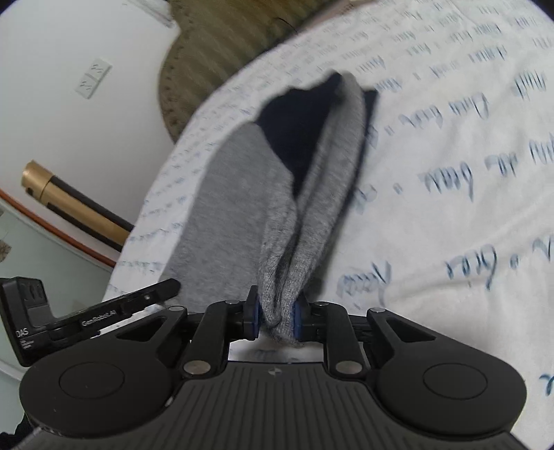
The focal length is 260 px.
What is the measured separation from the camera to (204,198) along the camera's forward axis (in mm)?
295

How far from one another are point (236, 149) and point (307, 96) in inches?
4.38

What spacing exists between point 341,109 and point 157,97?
0.98 metres

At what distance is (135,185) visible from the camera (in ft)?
3.37

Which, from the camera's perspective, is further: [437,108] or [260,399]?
[437,108]

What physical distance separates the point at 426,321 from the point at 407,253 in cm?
4.2

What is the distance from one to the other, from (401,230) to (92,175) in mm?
1212

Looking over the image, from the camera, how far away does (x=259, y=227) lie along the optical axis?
0.20 m

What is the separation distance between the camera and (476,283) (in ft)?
0.33

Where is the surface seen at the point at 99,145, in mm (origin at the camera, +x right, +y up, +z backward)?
(-759, 372, -882)

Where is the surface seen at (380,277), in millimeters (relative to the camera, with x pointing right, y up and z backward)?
(61, -27, -140)

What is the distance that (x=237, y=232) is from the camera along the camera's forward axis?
22.6 centimetres

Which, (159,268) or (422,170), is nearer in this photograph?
(422,170)

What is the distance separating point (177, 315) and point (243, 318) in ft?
0.08

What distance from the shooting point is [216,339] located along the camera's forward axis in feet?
0.23

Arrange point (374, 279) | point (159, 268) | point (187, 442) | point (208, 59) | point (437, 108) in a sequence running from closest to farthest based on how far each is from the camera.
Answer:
1. point (187, 442)
2. point (374, 279)
3. point (437, 108)
4. point (159, 268)
5. point (208, 59)

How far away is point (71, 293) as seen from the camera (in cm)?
93.1

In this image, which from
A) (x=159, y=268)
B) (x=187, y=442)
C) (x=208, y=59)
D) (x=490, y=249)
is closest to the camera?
(x=187, y=442)

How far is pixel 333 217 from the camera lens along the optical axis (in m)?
0.16

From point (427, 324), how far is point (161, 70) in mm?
1111

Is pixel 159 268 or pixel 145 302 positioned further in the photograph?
pixel 159 268

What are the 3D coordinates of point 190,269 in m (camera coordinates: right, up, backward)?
(-0.086, -0.039, -0.255)

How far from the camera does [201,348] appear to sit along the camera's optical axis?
6.4 cm
